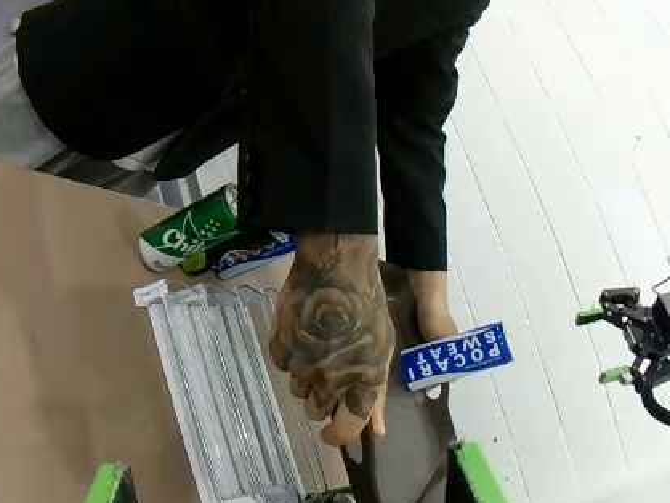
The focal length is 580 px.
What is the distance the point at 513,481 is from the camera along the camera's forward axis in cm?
194.2

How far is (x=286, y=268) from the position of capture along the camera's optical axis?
97.5 centimetres

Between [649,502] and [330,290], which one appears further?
[649,502]

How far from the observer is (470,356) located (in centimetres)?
67.5

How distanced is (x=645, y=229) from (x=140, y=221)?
1847 millimetres

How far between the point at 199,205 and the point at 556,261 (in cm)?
169.5

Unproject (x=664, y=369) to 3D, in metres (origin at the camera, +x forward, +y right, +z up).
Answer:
(0.665, 0.431, -0.147)

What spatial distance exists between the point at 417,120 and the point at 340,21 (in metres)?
0.412

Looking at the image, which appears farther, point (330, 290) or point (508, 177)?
point (508, 177)

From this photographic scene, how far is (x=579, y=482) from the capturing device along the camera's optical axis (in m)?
1.859

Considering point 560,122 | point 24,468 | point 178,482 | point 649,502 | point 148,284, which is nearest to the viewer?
point 24,468

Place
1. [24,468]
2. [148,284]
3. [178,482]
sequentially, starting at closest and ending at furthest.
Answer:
[24,468]
[178,482]
[148,284]

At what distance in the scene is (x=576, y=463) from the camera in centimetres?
187.3

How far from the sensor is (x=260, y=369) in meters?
0.763

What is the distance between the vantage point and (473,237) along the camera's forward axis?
2107mm

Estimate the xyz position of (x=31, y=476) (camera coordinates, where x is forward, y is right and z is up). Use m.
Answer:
(0.378, -0.231, -0.169)

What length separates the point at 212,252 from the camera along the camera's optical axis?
0.663 metres

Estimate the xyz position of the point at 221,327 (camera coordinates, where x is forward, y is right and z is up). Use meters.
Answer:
(0.710, -0.140, -0.094)

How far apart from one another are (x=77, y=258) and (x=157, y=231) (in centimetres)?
10.6

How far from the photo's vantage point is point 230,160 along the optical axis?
2.565 meters

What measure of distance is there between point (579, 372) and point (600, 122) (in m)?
0.925

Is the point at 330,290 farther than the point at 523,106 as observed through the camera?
No

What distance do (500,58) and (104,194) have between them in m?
1.944
